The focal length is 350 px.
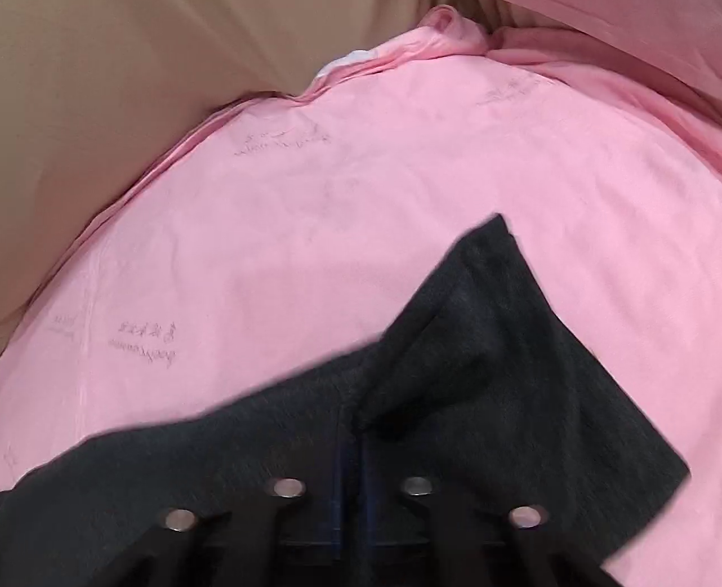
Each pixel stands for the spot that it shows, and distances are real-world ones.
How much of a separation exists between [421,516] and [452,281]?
10.4cm

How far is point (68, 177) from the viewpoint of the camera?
0.863 ft

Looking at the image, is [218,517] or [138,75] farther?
[138,75]

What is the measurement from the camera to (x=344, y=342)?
0.158 m

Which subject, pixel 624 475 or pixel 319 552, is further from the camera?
pixel 624 475

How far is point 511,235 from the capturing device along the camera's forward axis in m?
0.148

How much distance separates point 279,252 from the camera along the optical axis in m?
0.206

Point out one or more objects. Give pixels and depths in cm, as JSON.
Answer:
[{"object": "pants", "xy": [518, 405], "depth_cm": 12.0}]

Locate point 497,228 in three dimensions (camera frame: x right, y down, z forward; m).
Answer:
(0.063, -0.031, 0.151)

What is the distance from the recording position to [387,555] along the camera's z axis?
0.059m

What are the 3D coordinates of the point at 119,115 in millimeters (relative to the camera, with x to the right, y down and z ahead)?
(-247, -194, 262)

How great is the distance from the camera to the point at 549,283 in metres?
0.131

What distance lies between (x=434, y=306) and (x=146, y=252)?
27.3cm

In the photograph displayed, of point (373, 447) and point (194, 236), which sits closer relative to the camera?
point (373, 447)

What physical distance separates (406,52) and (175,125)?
10.37 inches

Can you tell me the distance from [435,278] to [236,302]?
0.387ft

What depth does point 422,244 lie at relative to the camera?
6.63 inches

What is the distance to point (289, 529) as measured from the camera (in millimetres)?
62
